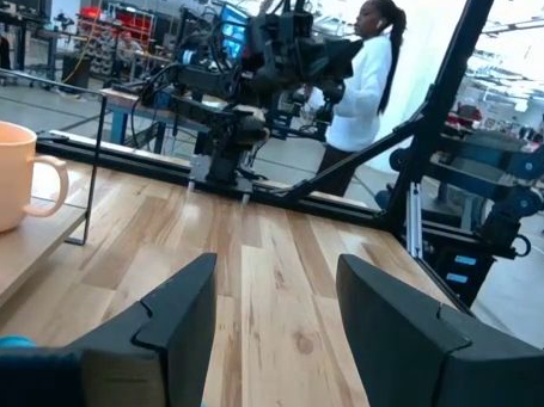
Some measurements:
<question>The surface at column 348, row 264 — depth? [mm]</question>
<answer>100 mm</answer>
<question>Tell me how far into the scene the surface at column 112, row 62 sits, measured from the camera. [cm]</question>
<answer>427.5 cm</answer>
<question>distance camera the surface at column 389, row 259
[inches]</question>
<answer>26.9 in</answer>
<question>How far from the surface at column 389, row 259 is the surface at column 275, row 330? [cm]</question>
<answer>34.4 cm</answer>
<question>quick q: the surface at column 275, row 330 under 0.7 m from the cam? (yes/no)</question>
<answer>Yes</answer>
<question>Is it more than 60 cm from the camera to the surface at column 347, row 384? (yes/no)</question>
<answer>No</answer>
